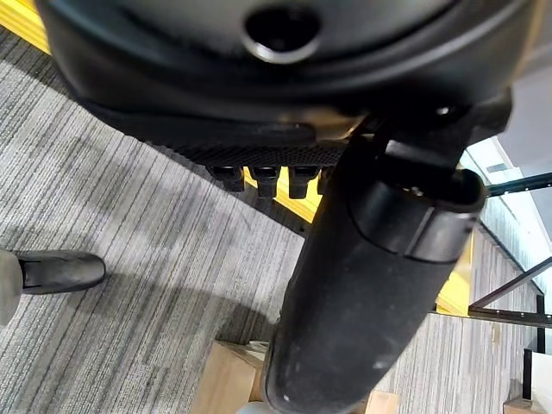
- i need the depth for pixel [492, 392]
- 52.6 inches.
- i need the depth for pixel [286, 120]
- 2.4 inches.
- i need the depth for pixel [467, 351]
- 48.0 inches.
